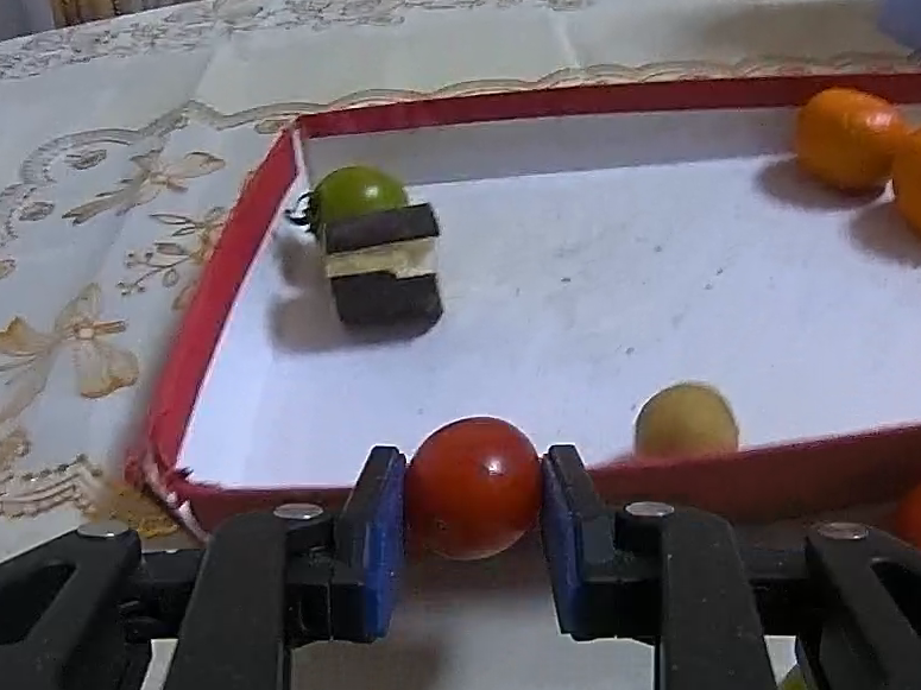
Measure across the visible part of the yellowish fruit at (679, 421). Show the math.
Physical span ≈ 2.5 cm
Edges: (635, 421), (737, 421)
Span in pixels = 737 − 635 = 102 px
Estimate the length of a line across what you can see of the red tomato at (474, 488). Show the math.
Physical span ≈ 2.4 cm
Edges: (474, 417), (474, 558)
Span in pixels = 558 − 417 = 141 px
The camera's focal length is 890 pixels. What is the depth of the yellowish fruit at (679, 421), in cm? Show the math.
Depth = focal length × physical span ÷ span in pixels = 890 × 2.5 ÷ 102 = 21.8 cm
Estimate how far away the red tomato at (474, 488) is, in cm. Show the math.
Depth = focal length × physical span ÷ span in pixels = 890 × 2.4 ÷ 141 = 15.1 cm
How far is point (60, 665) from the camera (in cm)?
6.5
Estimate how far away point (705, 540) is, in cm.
9.6
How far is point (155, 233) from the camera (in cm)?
34.6
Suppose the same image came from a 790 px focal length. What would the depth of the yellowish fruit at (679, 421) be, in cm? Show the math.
Depth = focal length × physical span ÷ span in pixels = 790 × 2.5 ÷ 102 = 19.4 cm
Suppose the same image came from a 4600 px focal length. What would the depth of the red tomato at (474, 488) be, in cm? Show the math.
Depth = focal length × physical span ÷ span in pixels = 4600 × 2.4 ÷ 141 = 78.3 cm
